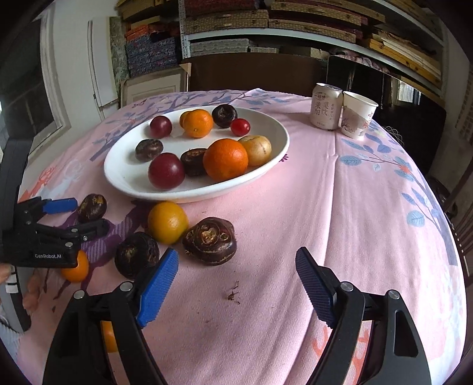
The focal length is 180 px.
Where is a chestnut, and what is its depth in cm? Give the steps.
Pixel: (210, 241)
Edges: (183, 246), (235, 237)
Apparent size = sqrt((235 - 183)^2 + (246 - 237)^2) = 53 px
Real size: about 4.1 cm
Depth = focal length * real size / apparent size = 180 * 4.1 / 53 = 13.9 cm
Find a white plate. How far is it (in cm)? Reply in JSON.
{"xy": [125, 173], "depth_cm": 21.0}
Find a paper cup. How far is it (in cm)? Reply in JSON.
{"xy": [358, 108], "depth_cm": 24.4}
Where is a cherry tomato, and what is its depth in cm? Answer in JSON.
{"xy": [240, 127], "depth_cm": 26.1}
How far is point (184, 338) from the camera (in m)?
0.10
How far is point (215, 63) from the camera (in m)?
0.92
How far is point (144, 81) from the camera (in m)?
1.01
